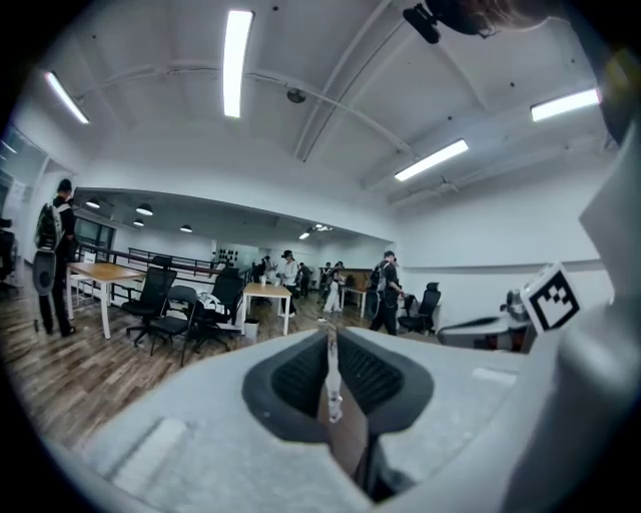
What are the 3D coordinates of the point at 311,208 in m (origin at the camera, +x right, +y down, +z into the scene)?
(-0.237, -0.868, 2.807)

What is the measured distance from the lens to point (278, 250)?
448.3 centimetres

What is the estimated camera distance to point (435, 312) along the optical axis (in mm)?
2746

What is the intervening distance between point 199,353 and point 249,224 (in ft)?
11.647

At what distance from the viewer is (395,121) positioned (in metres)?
1.713

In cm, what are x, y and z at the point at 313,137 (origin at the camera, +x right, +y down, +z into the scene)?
(-17.7, -197.4, 218.4)

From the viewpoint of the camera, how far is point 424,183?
2.822 m

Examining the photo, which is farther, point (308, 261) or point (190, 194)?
point (308, 261)

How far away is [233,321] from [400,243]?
4.009 meters

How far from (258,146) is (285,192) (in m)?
1.074

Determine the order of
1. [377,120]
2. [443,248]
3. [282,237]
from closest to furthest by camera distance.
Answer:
[377,120] → [443,248] → [282,237]

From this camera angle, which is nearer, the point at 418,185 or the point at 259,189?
the point at 259,189

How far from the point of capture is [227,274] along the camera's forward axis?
203.1cm

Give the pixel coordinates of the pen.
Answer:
(332,394)

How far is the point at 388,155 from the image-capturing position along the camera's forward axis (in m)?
2.433

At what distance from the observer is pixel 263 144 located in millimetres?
2401

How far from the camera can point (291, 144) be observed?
2.497 meters

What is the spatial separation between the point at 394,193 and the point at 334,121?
2.425 m
